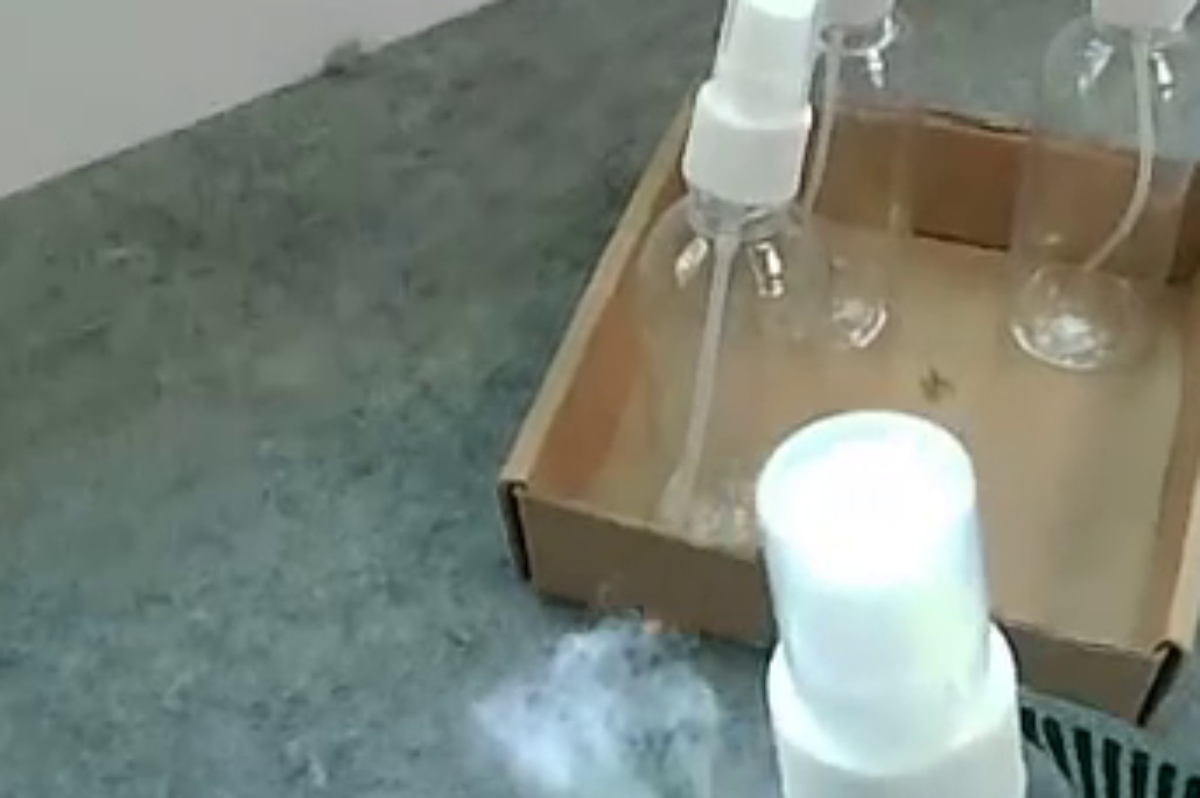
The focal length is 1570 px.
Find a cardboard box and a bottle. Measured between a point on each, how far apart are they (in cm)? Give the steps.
Cardboard box: at (1100, 467), depth ~ 40.6 cm
Bottle: at (1100, 197), depth ~ 40.1 cm
Gap across the image ~ 6.8 cm
Depth gap = 40.6 - 40.1 = 0.5 cm
Straight-line distance = sqrt(gap across the image**2 + depth gap**2) = sqrt(6.8**2 + 0.5**2) = 6.8 cm
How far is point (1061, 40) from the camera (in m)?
0.372
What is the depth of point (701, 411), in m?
0.347
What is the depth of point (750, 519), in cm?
39.2
